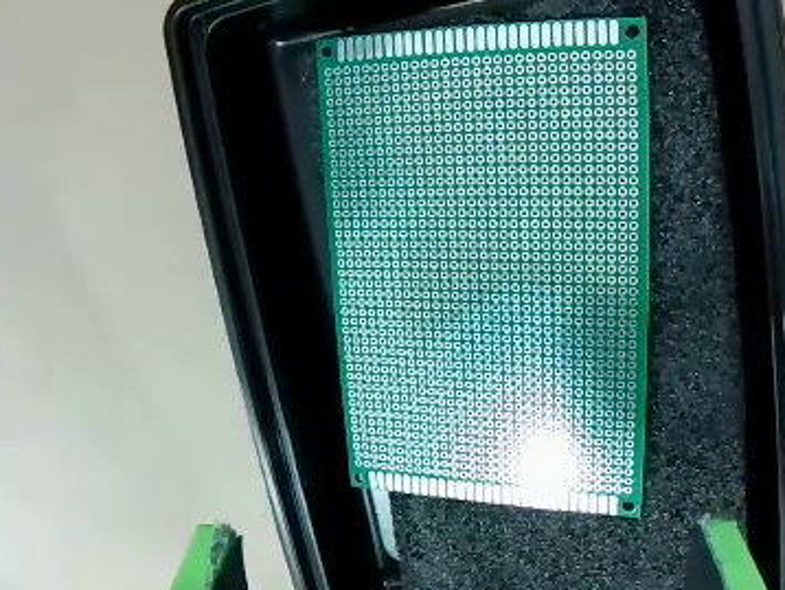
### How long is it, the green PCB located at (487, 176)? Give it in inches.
I make the green PCB located at (487, 176) about 4.8 inches.

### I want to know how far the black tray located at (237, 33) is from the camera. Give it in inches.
7.2 inches, roughly.

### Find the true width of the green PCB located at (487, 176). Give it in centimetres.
Looks like 8.0 centimetres.

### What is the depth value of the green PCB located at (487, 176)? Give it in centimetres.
Roughly 18.4 centimetres from the viewpoint.

